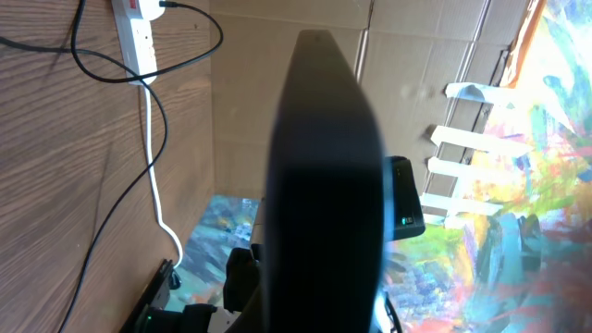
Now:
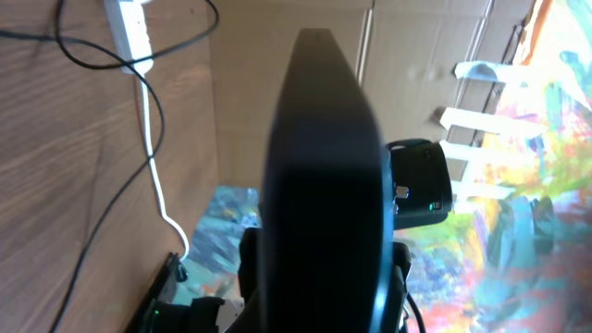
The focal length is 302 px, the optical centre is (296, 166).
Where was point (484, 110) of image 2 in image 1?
[473, 129]
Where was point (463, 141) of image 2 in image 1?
[453, 159]
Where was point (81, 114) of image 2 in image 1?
[89, 121]
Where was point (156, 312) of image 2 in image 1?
[149, 317]
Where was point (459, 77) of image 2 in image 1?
[449, 97]
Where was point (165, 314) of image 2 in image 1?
[157, 320]
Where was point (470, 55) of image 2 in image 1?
[460, 77]
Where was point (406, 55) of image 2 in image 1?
[399, 74]
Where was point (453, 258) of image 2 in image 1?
[443, 273]
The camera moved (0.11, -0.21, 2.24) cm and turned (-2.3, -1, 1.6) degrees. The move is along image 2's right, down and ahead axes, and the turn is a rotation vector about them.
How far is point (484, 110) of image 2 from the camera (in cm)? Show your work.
Match in image 1: (473, 129)
Lens distortion: small
Corrected for the turn = (473, 129) rotated by (2.3, 1, -1.6) degrees = (480, 111)
Disparity in x = 480 − 484 = -4 px, too small to triangulate
Depth ≈ 90.7 cm
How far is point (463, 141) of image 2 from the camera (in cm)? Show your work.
Match in image 1: (453, 159)
Lens distortion: small
Corrected for the turn = (453, 159) rotated by (2.3, 1, -1.6) degrees = (460, 142)
Disparity in x = 460 − 463 = -3 px, too small to triangulate
Depth ≈ 96.0 cm
